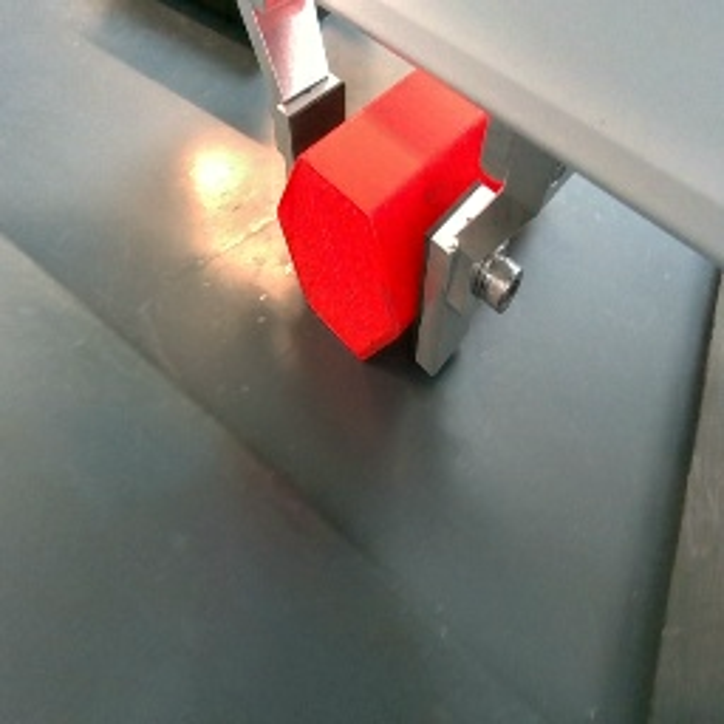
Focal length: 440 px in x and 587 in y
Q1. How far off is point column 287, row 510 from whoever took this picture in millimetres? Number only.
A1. 102

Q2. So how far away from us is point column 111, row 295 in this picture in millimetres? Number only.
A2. 150

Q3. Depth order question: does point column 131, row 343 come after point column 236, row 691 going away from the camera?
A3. Yep

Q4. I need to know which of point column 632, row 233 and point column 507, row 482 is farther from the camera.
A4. point column 632, row 233

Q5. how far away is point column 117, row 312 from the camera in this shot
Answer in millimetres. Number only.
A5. 147

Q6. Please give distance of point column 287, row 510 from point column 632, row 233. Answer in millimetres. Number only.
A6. 156

